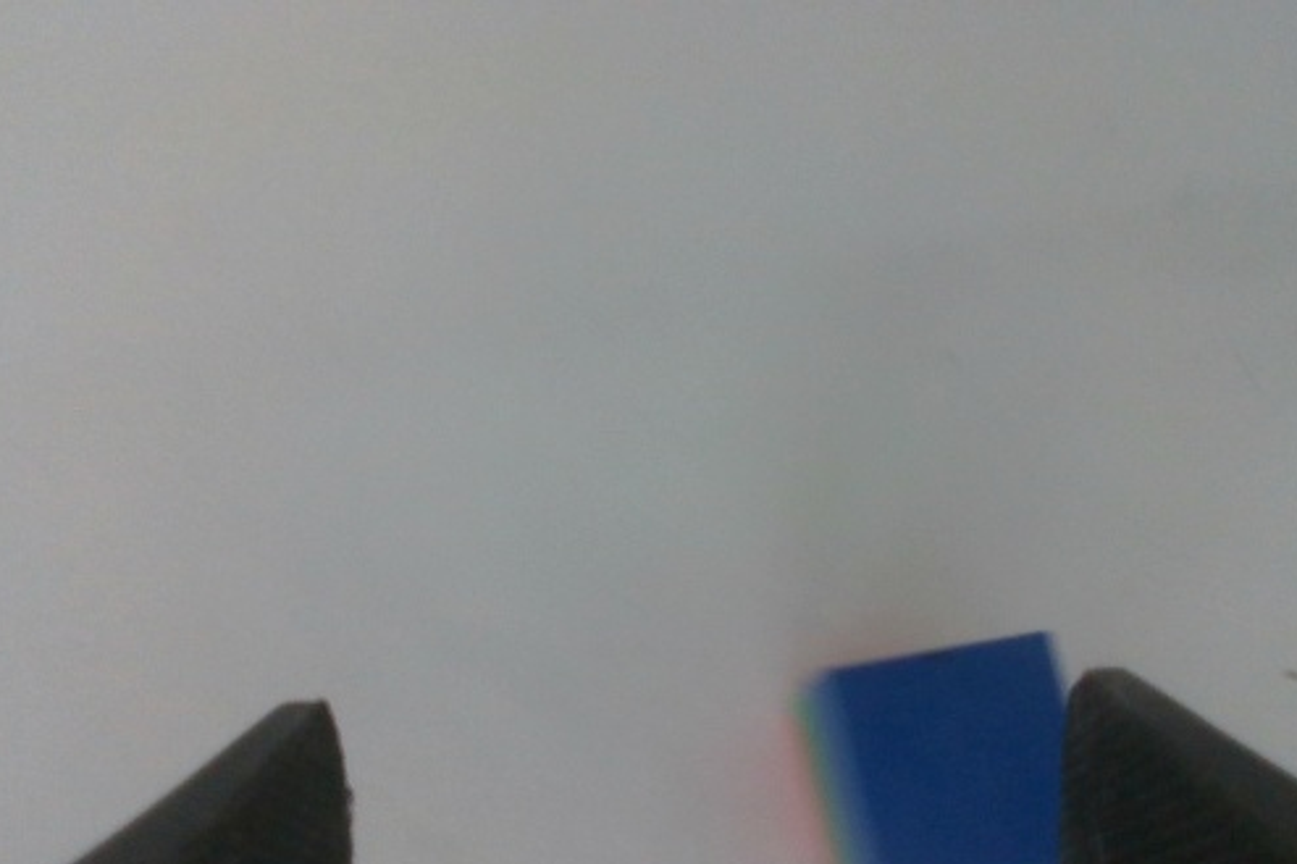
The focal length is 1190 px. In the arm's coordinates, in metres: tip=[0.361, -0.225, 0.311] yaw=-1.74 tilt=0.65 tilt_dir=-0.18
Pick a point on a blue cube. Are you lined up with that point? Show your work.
Blue cube: at (930, 723)
Where the gripper would land, going straight down: (709, 792)
Offset right in the picture ~ 0.062 m
Offset up in the picture ~ 0.016 m
Picture right, in the arm's axes = (cos(yaw), sin(yaw)) = (cos(-1.74), sin(-1.74)) = (-0.168, -0.986)
Picture up, in the arm's axes = (-sin(yaw), cos(yaw)) = (0.986, -0.168)
Move = offset right * picture right + offset up * picture up = 0.062 * (-0.168, -0.986) + 0.016 * (0.986, -0.168) = (0.005, -0.064) m
Target = tip + move = (0.361, -0.225) + (0.005, -0.064) = (0.366, -0.289) m
Length of the move = sqrt(0.005**2 + (-0.064)**2) = 0.064 m
Lined up (within 0.02 m)? 0.064 >= 0.02, so no
